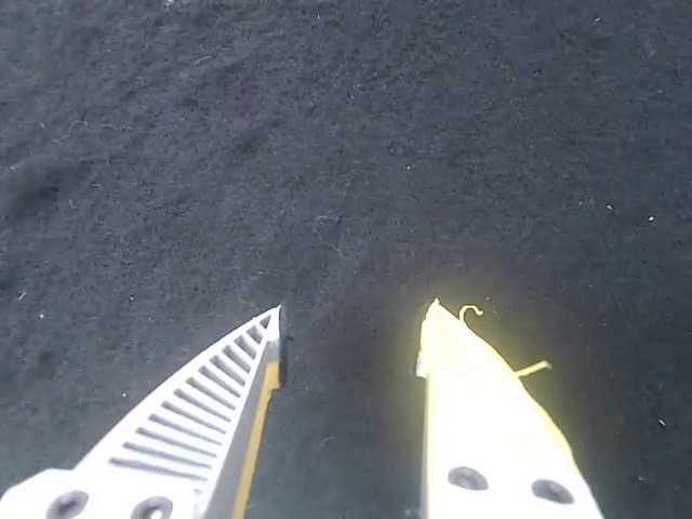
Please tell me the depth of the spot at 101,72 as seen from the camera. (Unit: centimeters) 18.8 cm
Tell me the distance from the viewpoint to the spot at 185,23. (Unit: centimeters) 19.4 cm
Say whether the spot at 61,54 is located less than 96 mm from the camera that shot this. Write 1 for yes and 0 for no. 0
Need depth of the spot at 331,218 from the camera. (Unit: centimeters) 17.4 cm
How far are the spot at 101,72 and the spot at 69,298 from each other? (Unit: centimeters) 8.7 cm
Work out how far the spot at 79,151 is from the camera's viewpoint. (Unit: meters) 0.180 m
